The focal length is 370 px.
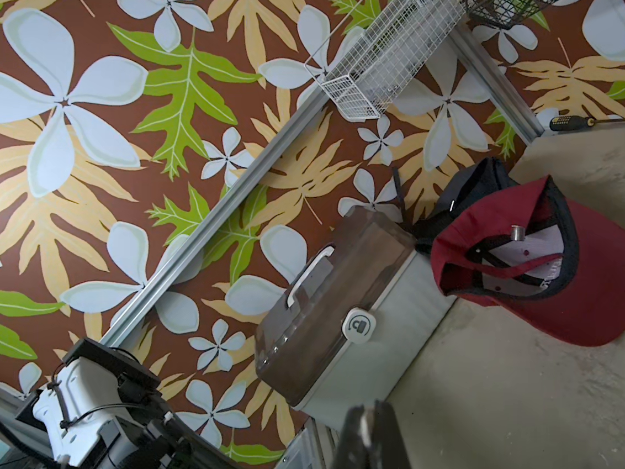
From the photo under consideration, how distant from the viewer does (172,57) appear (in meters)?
0.678

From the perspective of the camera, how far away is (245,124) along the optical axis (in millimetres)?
715

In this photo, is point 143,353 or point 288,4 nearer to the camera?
point 288,4

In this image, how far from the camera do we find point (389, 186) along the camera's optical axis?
0.784 meters

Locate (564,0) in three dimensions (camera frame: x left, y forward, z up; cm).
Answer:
(-39.0, 51.1, 33.8)

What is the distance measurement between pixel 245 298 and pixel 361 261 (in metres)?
0.276

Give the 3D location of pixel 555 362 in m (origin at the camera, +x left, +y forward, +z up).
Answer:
(-0.297, 0.424, -0.146)

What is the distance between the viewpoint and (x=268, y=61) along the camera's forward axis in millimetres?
703

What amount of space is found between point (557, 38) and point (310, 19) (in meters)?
0.447

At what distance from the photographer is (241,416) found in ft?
2.641

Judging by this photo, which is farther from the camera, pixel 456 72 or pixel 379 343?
pixel 456 72

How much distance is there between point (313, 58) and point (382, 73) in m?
0.200

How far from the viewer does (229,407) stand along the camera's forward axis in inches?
31.44

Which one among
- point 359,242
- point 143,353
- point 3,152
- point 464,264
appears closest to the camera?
point 464,264

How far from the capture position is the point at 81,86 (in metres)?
0.664

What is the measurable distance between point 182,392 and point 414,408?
454 mm

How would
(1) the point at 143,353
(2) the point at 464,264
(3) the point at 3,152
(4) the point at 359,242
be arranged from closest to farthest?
(2) the point at 464,264
(4) the point at 359,242
(3) the point at 3,152
(1) the point at 143,353

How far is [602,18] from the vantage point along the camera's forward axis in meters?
0.488

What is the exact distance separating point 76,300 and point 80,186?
186mm

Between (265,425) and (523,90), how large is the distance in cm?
86.1

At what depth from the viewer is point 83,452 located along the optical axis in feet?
1.143

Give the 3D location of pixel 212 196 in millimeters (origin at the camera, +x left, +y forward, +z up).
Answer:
(180, 725, 68)

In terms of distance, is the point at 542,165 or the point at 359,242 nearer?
the point at 359,242
